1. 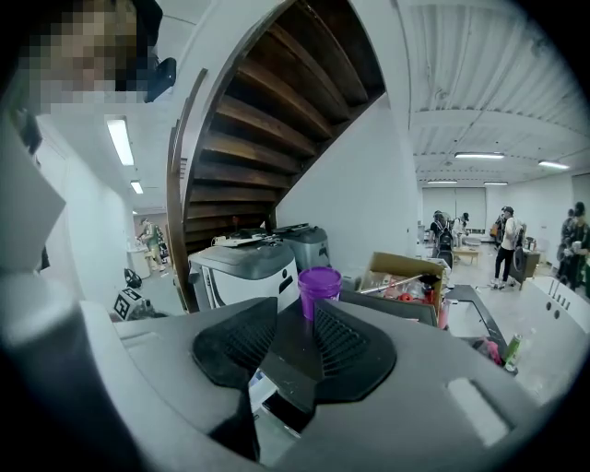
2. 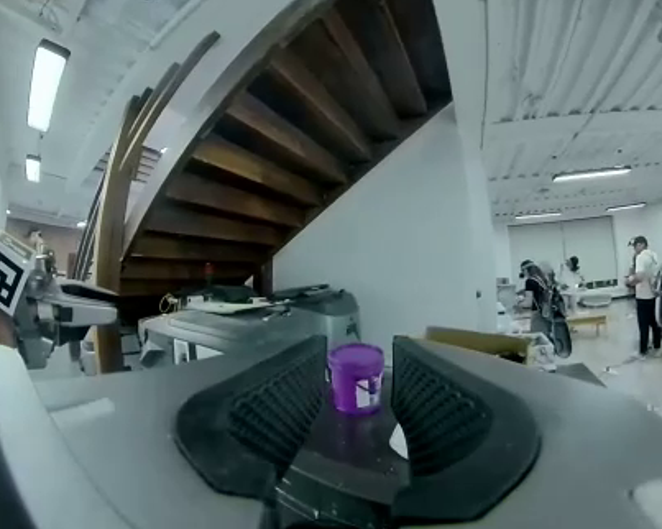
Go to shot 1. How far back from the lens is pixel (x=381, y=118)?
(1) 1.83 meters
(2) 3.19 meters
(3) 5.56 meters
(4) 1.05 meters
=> 4
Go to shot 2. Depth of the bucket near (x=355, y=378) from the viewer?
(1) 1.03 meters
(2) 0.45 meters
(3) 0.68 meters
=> 3
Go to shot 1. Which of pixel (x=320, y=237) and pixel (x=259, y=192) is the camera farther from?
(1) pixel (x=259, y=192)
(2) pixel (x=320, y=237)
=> 1
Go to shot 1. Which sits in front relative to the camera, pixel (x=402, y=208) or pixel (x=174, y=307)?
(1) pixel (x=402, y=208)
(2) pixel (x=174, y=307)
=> 1
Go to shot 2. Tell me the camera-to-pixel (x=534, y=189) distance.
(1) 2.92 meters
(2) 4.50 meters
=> 1
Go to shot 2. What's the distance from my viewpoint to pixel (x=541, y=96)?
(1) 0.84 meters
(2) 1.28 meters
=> 2
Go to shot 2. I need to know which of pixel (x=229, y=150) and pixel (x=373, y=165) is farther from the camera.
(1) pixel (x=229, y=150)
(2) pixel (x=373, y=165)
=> 2
